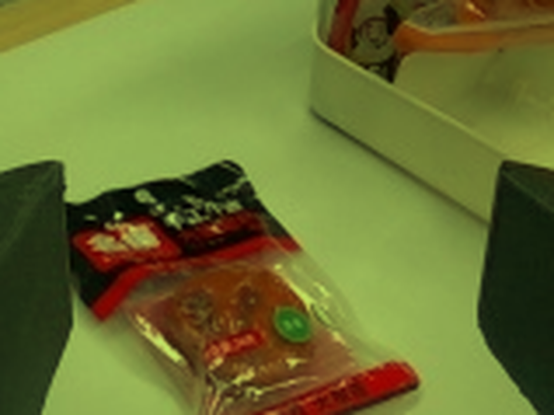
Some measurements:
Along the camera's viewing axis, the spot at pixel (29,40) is 0.49 m out.
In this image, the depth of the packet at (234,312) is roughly 0.31 m.
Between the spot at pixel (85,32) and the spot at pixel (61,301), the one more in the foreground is the spot at pixel (61,301).
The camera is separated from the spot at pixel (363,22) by 0.42 m.
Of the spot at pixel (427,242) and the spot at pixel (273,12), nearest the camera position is the spot at pixel (427,242).
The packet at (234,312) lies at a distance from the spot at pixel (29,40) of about 0.28 m.
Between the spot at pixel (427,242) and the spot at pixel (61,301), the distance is 0.31 m.
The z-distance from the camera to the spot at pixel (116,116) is 0.43 m.
